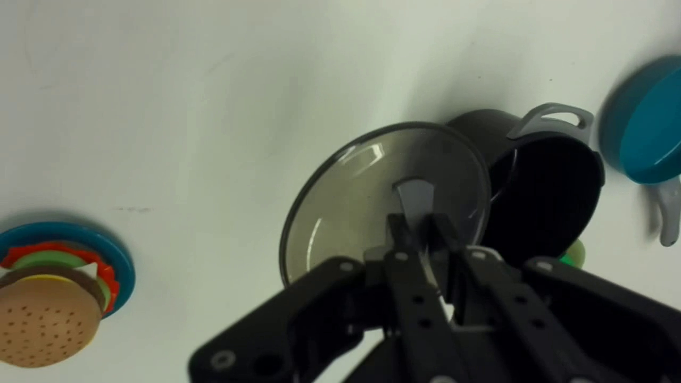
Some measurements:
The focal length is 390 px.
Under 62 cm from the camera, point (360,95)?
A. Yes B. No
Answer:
A.
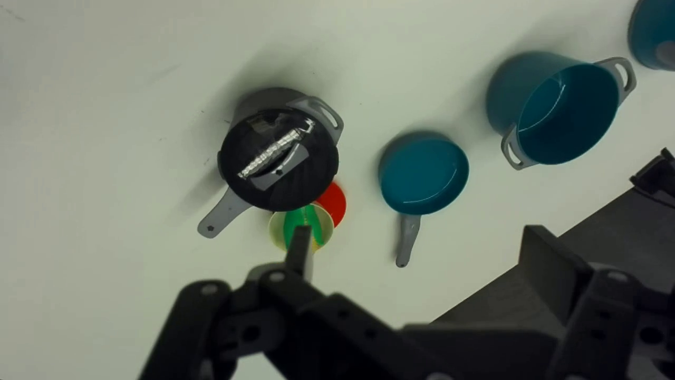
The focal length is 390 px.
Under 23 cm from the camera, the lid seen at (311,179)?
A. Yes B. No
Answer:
B.
